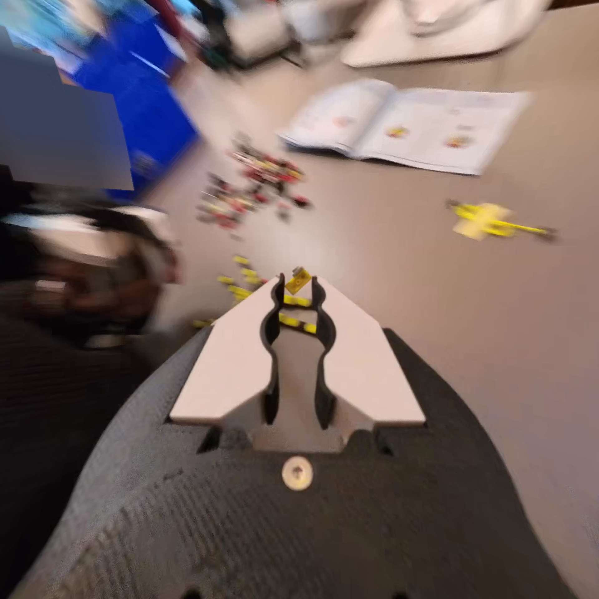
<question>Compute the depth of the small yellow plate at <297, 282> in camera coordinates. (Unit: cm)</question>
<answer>15.1</answer>
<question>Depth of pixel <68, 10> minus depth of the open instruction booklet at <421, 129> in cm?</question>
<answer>68.4</answer>
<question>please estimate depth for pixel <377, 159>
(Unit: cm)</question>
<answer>28.3</answer>
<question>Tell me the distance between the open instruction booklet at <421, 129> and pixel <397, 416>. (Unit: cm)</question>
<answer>31.0</answer>
